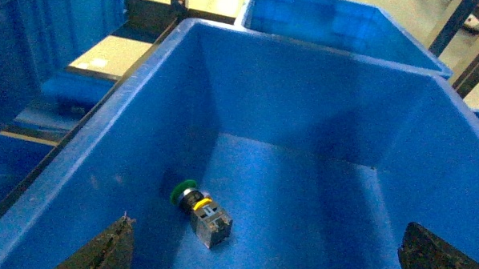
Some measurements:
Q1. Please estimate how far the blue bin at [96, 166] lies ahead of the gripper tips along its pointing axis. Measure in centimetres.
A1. Around 10.8 cm.

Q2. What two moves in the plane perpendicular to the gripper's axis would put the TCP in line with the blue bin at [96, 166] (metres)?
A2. Left by 0.107 m; down by 0.045 m.

